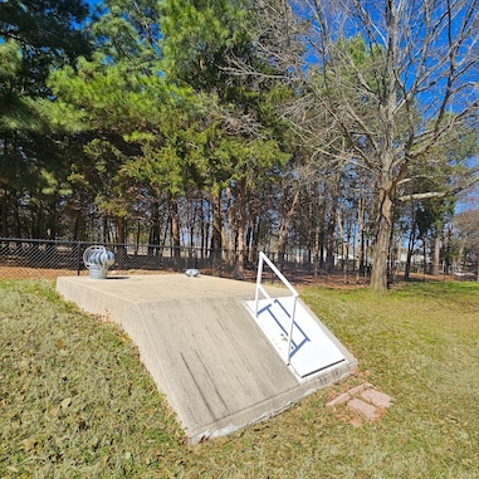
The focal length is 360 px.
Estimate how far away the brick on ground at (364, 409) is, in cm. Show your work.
Endpoints: (349, 400), (377, 417)
Real size ≈ 32.3 cm
Size in the image = √((377 - 349)² + (417 - 400)²) = 33 px
Depth = focal length · real size / size in the image = 360 · 32.3 / 33 = 352.4 cm
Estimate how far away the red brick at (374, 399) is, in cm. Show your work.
Endpoints: (362, 392), (391, 404)
Real size ≈ 33.1 cm
Size in the image = √((391 - 362)² + (404 - 392)²) = 31 px
Depth = focal length · real size / size in the image = 360 · 33.1 / 31 = 384.4 cm
